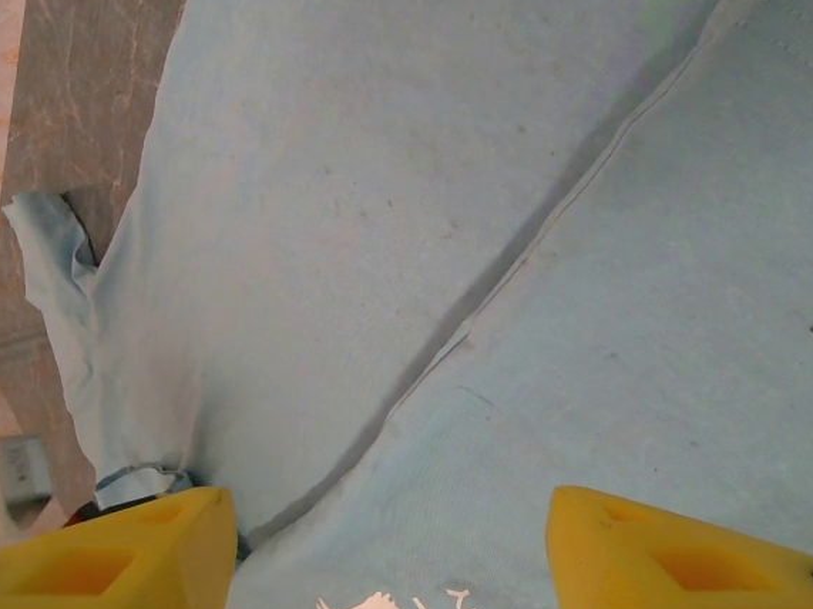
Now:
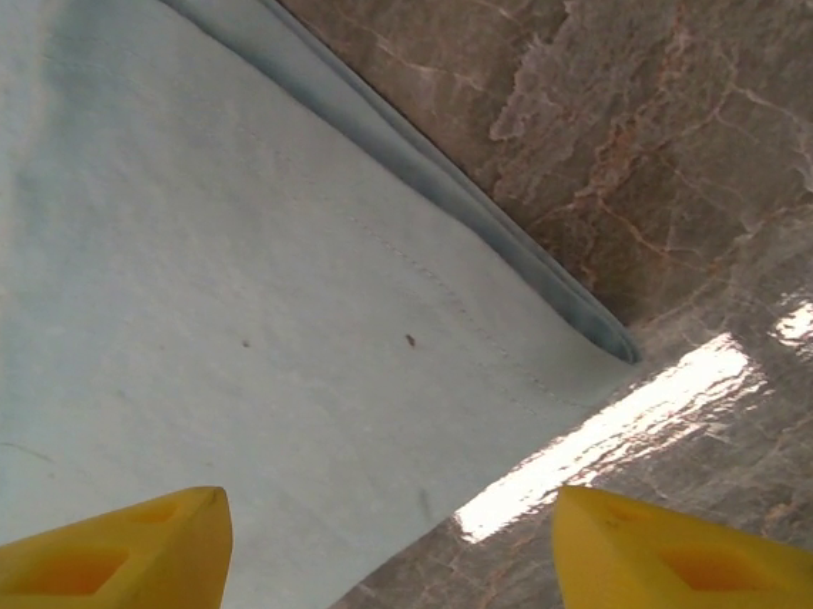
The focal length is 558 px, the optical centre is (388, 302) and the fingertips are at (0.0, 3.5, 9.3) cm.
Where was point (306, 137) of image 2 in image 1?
out of view
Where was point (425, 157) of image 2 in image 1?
out of view
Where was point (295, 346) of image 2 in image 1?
out of view
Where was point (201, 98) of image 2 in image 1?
out of view
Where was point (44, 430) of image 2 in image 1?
[502, 376]
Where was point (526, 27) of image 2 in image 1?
out of view
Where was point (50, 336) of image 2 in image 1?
[553, 289]
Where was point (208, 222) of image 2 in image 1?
out of view
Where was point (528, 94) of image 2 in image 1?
out of view
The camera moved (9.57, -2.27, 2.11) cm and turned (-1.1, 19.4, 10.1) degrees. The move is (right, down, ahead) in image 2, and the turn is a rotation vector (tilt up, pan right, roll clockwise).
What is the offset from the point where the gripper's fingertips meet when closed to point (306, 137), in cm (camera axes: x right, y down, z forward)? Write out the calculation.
In image 1: out of view, so can't triangulate
Estimated depth ≈ 12.5 cm
Right of the camera = (x - centre x) × depth / focal length = (306 - 388) × 12.5 / 558 = -1.8 cm
Down from the camera = (y - centre y) × depth / focal length = (137 - 302) × 12.5 / 558 = -3.7 cm
Offset = (right, down, depth) - fingertips = (-1.8, -3.7, 12.5) - (0.0, 3.5, 9.3) = (-1.8, -7.2, 3.2) cm
Would the fingertips close on that exact spot? no
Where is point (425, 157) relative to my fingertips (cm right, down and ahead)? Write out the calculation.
In image 1: out of view, so can't triangulate
Estimated depth ≈ 11.9 cm
Right of the camera = (x - centre x) × depth / focal length = (425 - 388) × 11.9 / 558 = 0.8 cm
Down from the camera = (y - centre y) × depth / focal length = (157 - 302) × 11.9 / 558 = -3.1 cm
Offset = (right, down, depth) - fingertips = (0.8, -3.1, 11.9) - (0.0, 3.5, 9.3) = (0.8, -6.6, 2.6) cm
Would the fingertips close on that exact spot? no
